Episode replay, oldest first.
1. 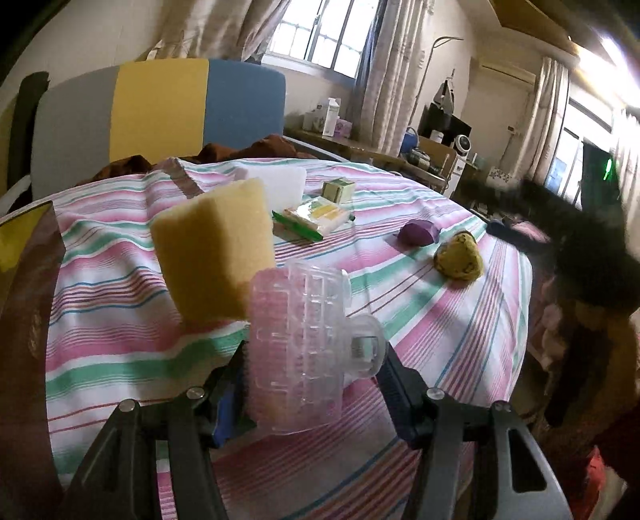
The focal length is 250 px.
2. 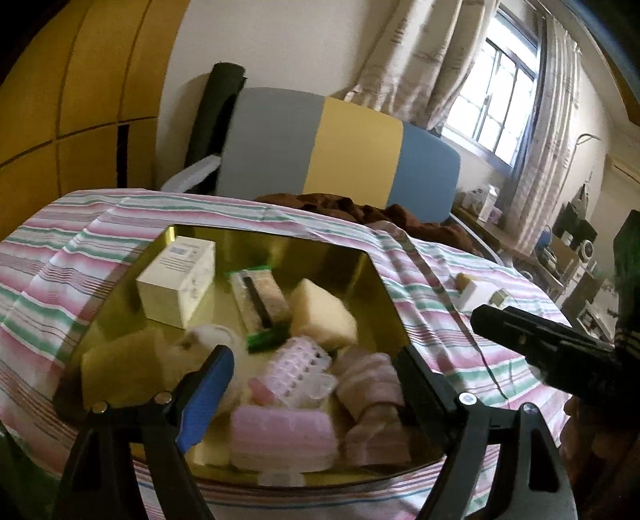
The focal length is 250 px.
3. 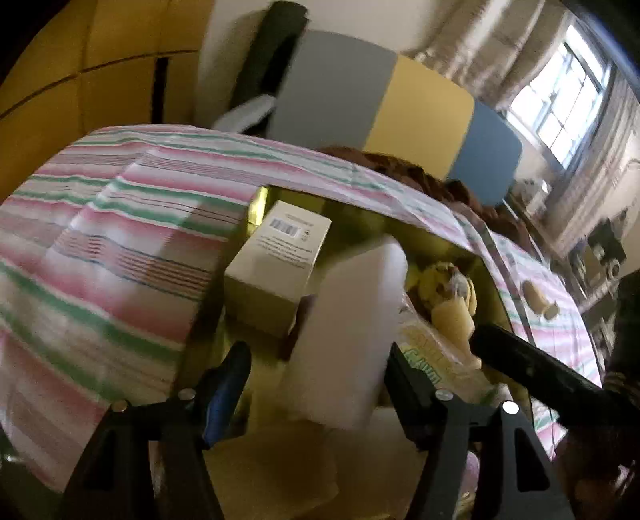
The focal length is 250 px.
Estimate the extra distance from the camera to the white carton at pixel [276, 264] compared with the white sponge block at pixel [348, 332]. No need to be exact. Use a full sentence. With the white sponge block at pixel [348, 332] set to zero depth, the white carton at pixel [276, 264] sits at 6cm.
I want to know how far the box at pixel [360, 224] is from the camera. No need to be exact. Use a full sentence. The box at pixel [360, 224] has a depth from the camera of 24cm.
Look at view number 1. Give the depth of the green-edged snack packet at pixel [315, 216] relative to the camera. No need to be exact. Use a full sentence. Relative to the camera, the green-edged snack packet at pixel [315, 216] sits at a depth of 26cm.
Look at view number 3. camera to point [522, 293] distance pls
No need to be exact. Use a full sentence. The photo places point [522, 293] at a depth of 36cm.
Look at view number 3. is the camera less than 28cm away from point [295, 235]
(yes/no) Yes
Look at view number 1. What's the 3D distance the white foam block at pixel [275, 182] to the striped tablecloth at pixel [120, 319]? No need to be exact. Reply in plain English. Straight-line distance, the white foam block at pixel [275, 182] to the striped tablecloth at pixel [120, 319]: 20cm.
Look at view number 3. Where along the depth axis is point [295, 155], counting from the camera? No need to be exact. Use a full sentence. Point [295, 155] sits 38cm from the camera.
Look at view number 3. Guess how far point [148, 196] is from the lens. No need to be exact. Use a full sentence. The estimated depth of point [148, 196] from the camera is 23cm.
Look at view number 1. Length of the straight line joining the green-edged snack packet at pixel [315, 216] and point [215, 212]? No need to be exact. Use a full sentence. The green-edged snack packet at pixel [315, 216] and point [215, 212] are 17cm apart.
